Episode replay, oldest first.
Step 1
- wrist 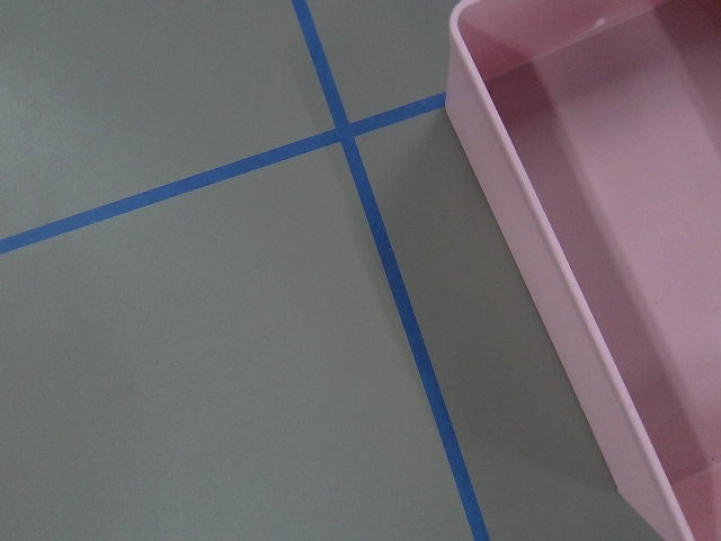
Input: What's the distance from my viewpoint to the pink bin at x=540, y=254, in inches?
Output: approx. 11.3 in
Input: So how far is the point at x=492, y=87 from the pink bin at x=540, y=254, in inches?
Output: approx. 5.7 in
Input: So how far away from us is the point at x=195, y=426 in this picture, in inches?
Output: approx. 14.1 in
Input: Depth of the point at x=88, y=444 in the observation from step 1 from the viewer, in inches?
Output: approx. 14.1 in
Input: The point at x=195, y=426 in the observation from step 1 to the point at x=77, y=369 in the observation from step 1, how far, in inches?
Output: approx. 3.6 in
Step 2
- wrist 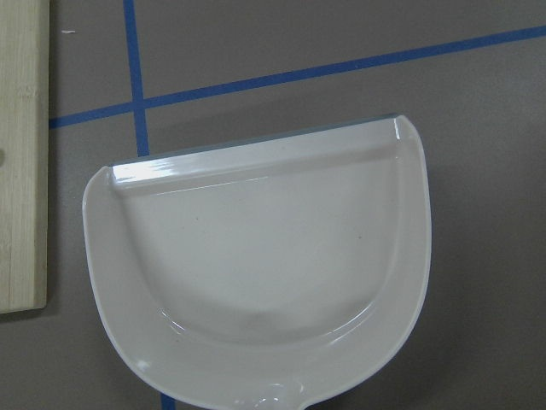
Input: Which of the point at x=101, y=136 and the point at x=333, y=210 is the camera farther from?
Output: the point at x=101, y=136
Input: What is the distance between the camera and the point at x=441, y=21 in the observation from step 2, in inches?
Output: approx. 14.1 in
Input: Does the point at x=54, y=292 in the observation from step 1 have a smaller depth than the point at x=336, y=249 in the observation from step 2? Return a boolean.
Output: false
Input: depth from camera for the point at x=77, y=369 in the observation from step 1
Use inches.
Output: approx. 14.3 in
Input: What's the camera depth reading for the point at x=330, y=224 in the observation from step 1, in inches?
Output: approx. 14.4 in
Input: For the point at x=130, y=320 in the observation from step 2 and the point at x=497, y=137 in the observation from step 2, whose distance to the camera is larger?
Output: the point at x=497, y=137 in the observation from step 2
